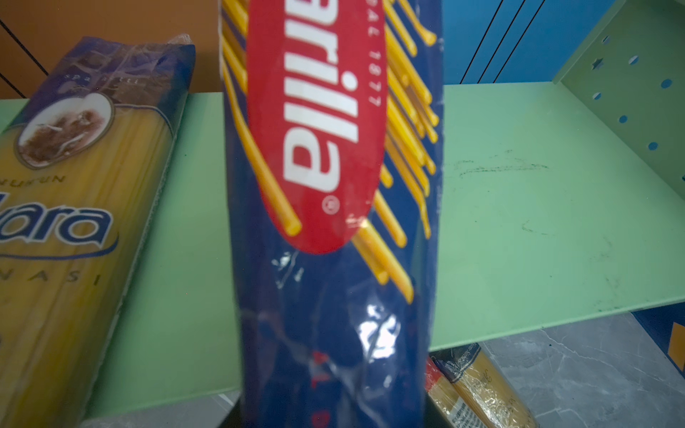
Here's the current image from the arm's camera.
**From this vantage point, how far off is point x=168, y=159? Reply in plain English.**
Its depth is about 15 cm.

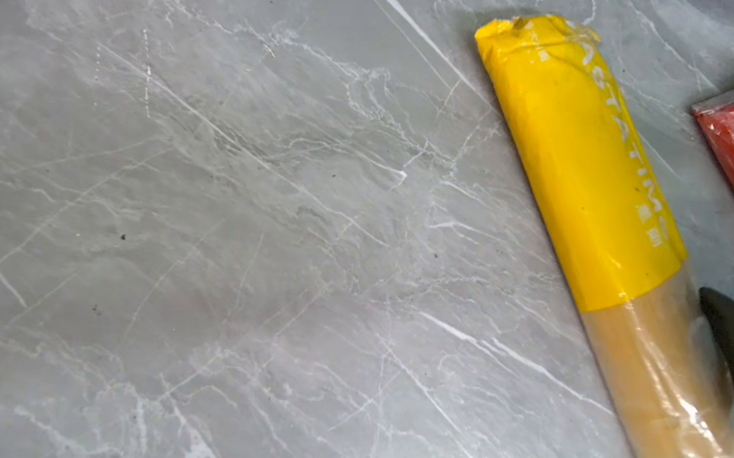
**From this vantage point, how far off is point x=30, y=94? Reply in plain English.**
Its depth is about 21 cm.

